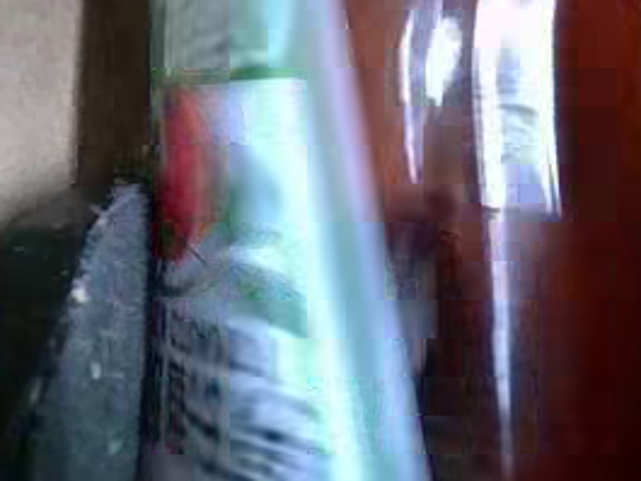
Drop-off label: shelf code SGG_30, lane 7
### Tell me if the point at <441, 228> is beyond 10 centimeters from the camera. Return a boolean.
False

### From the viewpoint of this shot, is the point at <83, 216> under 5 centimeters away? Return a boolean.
False

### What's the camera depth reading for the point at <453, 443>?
7.9 centimeters

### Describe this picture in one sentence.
A blurry close-up shows a pale, shiny object with a printed label, with a dark grey speckled piece to its left and a glossy reddish-brown surface to its right.

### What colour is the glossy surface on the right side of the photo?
It is reddish-brown.

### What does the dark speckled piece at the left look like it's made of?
Possibly rubber or foam

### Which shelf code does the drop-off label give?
The shelf code is SGG_30.

